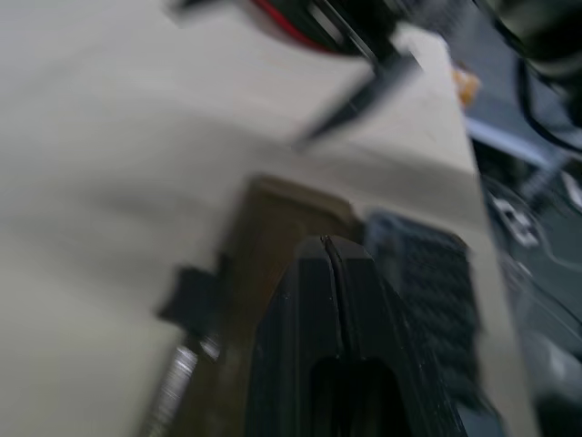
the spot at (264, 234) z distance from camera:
8.9 inches
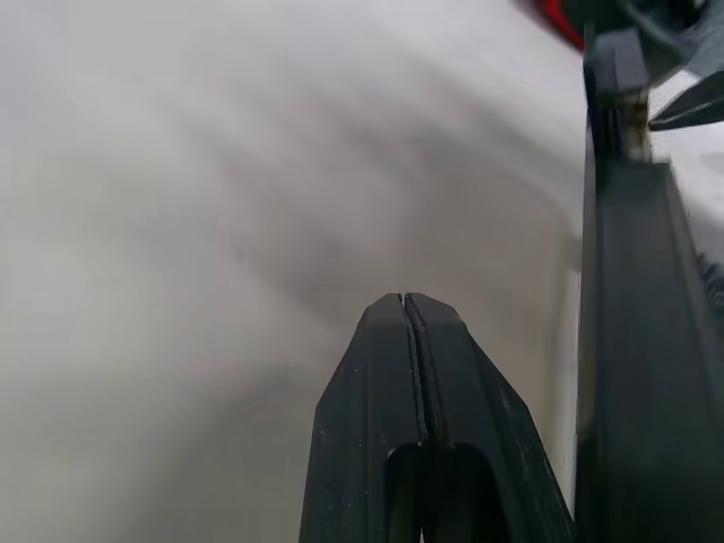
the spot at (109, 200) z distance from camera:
4.8 inches
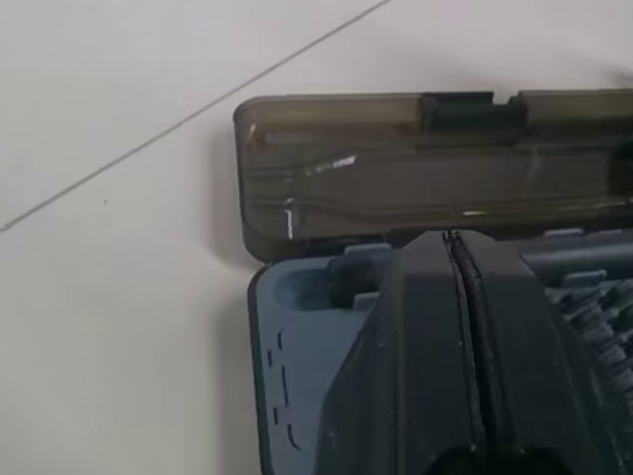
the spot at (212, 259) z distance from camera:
8.8 inches
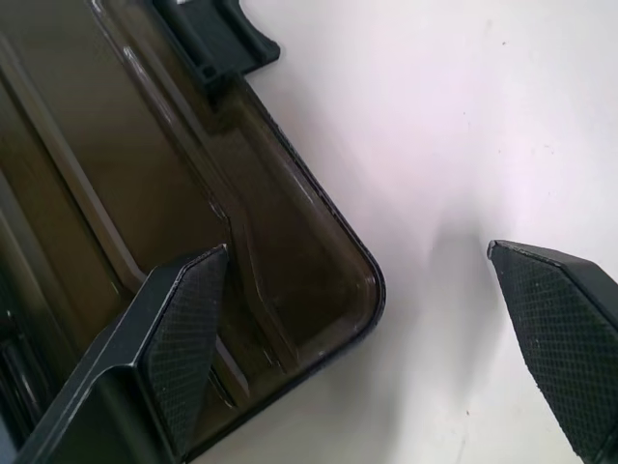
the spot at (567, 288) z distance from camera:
2.8 inches
